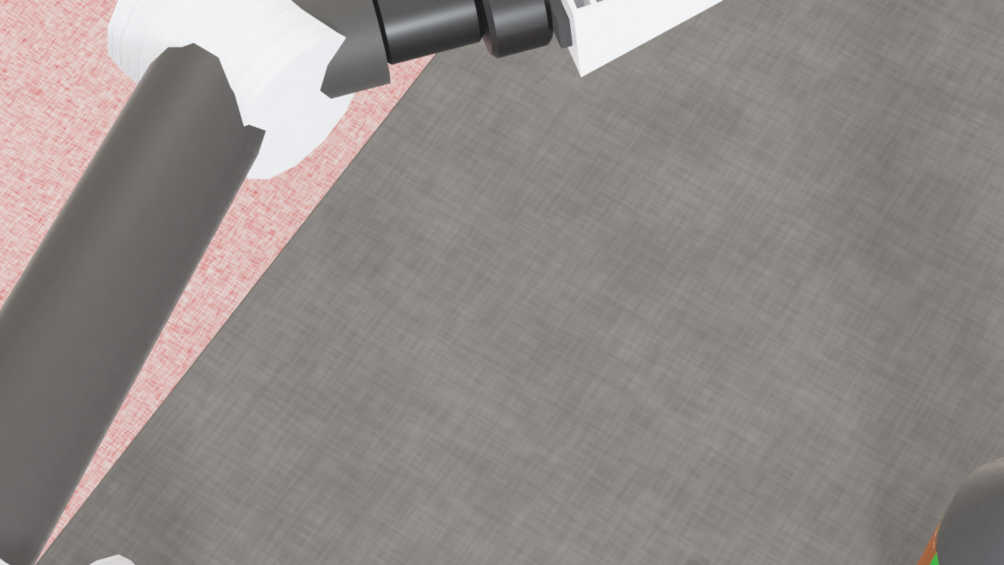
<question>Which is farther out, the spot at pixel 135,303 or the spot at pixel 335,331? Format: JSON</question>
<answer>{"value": "spot at pixel 335,331"}</answer>
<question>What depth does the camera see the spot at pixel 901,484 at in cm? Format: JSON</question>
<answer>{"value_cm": 118}</answer>
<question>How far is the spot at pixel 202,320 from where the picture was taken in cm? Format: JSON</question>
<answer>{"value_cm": 206}</answer>
